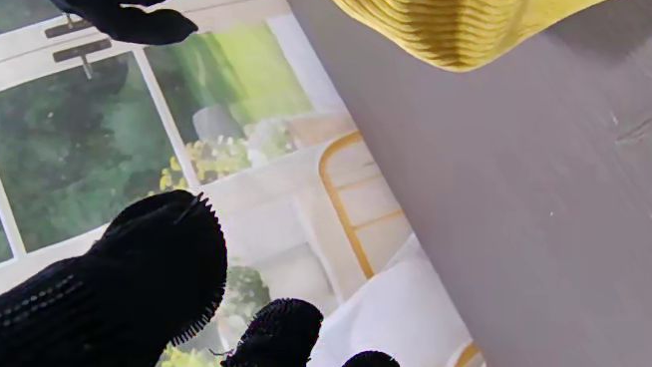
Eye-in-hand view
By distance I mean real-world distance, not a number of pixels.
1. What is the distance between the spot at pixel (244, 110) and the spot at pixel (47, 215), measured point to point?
26.0 centimetres
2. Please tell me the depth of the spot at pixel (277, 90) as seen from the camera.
The camera is 68.0 centimetres from the spot at pixel (277, 90).
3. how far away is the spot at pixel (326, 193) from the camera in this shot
The spot at pixel (326, 193) sits about 64.5 centimetres away.
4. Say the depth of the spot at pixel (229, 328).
58.7 centimetres, roughly.
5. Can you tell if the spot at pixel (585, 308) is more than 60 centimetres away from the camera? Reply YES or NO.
NO
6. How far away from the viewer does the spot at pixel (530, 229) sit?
About 38.5 centimetres.
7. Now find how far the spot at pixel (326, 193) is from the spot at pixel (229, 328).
About 19.0 centimetres apart.
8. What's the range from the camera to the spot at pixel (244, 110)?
Estimated at 66.4 centimetres.
